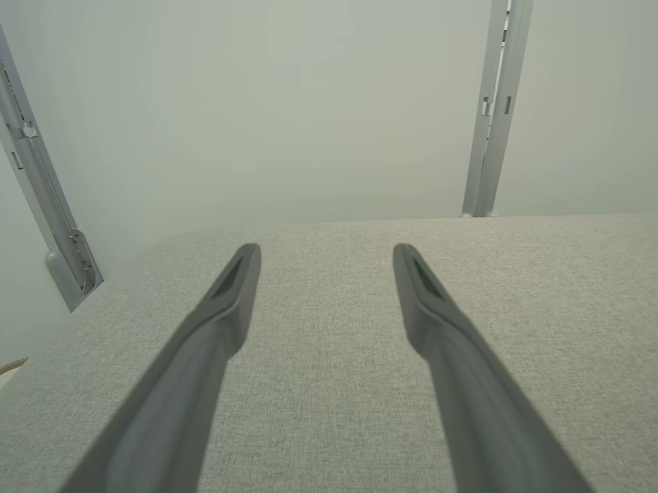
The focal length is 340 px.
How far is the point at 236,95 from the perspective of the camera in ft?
2.219

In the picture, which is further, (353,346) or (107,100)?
(107,100)

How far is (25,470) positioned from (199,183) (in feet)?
2.132

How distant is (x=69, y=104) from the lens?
674 mm

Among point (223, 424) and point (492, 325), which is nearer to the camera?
point (223, 424)

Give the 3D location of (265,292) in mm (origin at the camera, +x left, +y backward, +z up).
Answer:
(67, -352, -48)

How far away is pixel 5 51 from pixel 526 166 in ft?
3.741

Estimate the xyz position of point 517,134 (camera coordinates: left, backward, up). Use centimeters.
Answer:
(-40.8, -72.5, 24.3)

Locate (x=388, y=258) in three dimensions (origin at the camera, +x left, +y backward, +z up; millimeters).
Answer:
(-70, -397, -13)

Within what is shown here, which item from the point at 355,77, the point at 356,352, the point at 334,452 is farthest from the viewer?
the point at 355,77

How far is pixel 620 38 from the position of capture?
0.630 metres

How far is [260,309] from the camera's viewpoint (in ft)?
1.080

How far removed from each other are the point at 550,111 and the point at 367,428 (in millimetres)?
762

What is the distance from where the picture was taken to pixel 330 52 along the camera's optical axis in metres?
0.640

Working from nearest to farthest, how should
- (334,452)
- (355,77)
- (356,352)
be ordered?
(334,452) → (356,352) → (355,77)

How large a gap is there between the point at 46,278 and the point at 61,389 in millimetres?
597

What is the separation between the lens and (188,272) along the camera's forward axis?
40.1cm

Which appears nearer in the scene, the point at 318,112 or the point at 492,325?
the point at 492,325

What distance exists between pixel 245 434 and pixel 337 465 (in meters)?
0.064

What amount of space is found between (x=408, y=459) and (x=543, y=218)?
42.8cm

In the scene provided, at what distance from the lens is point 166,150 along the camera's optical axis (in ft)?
2.399

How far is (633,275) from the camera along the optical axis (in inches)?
13.72

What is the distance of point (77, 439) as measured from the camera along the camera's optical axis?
225mm
